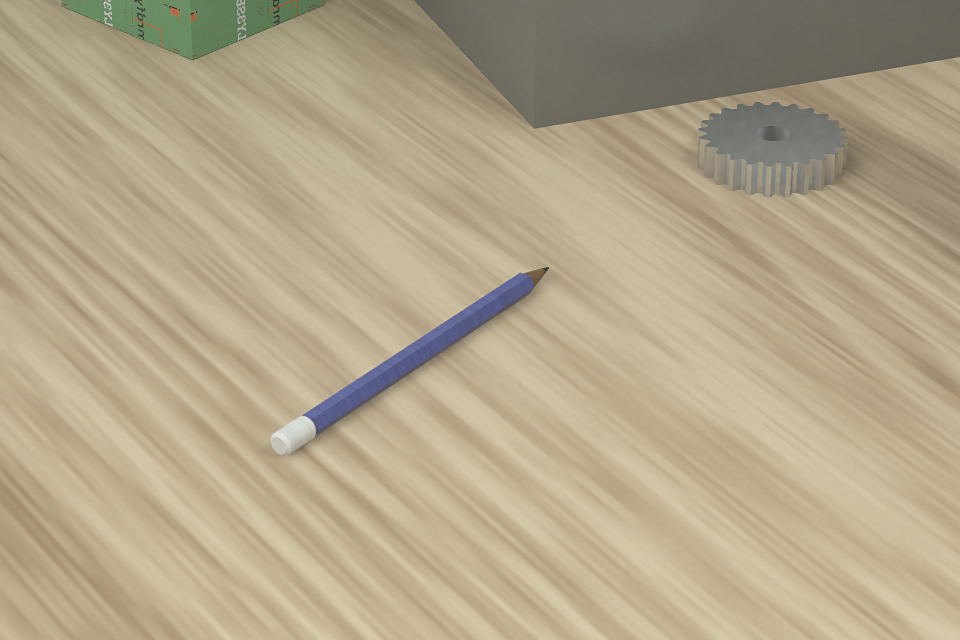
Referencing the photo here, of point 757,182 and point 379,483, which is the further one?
point 757,182

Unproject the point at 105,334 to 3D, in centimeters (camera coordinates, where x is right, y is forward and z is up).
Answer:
(-11.5, 96.5, -0.4)

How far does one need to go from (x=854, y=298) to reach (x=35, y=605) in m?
0.291

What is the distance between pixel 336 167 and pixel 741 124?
138 mm

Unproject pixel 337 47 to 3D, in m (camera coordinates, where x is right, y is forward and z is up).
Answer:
(-0.052, 1.152, 0.099)

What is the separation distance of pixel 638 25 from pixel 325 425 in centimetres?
24.2

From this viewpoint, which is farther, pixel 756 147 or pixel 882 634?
pixel 756 147

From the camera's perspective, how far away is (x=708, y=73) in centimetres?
110.9

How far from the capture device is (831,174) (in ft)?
3.457

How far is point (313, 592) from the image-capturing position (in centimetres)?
84.4

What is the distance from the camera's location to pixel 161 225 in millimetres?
1028

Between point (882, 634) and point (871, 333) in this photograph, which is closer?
point (882, 634)

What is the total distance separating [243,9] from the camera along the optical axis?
45.31 inches

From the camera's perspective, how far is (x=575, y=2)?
3.528ft

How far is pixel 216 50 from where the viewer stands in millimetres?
1149

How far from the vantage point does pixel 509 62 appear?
1.104 meters

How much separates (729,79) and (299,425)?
276mm
